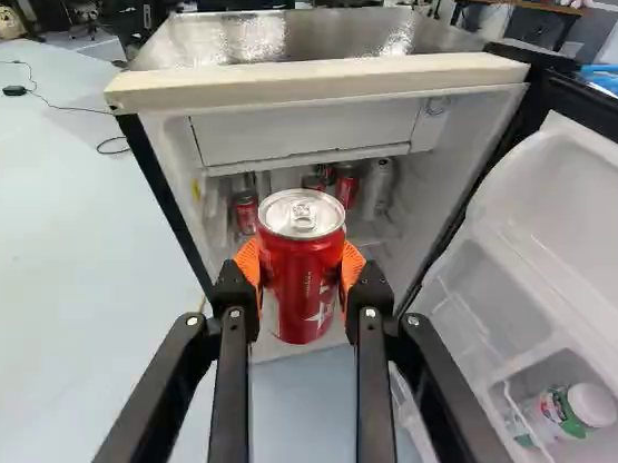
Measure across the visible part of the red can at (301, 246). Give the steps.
Actual size ≈ 11.9 cm
Edge pixels: (301, 189), (301, 343)
Size in pixels = 343 - 189 = 154 px
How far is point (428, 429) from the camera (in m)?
0.101
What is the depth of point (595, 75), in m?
2.324
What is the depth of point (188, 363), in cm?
11.2
